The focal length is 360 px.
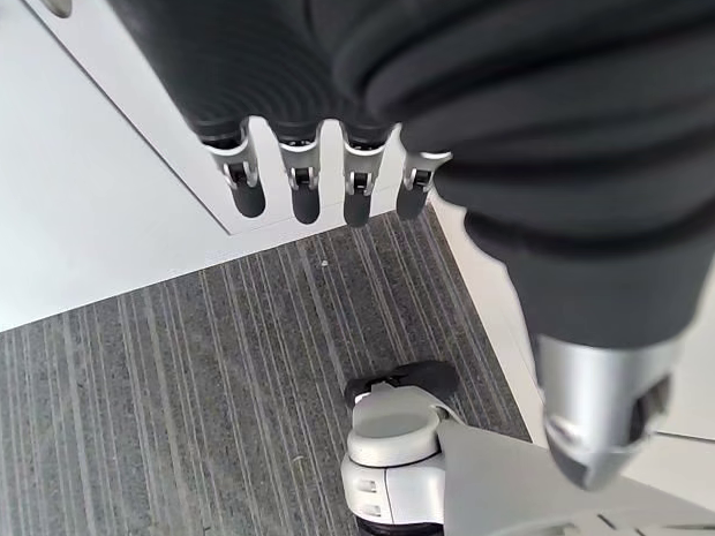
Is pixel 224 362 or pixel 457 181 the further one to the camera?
pixel 224 362

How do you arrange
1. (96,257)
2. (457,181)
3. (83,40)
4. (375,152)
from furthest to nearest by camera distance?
(96,257) > (83,40) > (375,152) > (457,181)

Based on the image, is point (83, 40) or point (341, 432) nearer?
point (83, 40)

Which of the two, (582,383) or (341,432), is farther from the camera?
(341,432)

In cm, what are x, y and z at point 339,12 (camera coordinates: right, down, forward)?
(-0.3, -3.8, 5.7)

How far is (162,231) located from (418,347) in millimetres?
454

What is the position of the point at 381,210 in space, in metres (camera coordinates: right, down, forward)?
(0.043, -0.106, 0.671)

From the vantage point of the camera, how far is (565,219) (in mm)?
60

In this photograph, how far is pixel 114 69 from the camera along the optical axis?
0.982ft

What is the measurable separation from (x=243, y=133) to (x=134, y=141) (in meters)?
0.328

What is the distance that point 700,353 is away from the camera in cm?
30.9

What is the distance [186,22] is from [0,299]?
78.5 cm

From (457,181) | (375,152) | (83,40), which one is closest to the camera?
(457,181)

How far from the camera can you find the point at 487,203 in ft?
0.227

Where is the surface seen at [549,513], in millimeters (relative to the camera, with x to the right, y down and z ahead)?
(76, 98, 138)

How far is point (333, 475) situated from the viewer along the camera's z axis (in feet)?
1.848

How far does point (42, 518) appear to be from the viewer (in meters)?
0.563

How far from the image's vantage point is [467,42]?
52mm

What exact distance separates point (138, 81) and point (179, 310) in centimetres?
43.6

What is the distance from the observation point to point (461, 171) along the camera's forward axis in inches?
2.76

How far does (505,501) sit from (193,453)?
577mm

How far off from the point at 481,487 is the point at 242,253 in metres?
0.573

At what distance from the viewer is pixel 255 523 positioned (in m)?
0.549
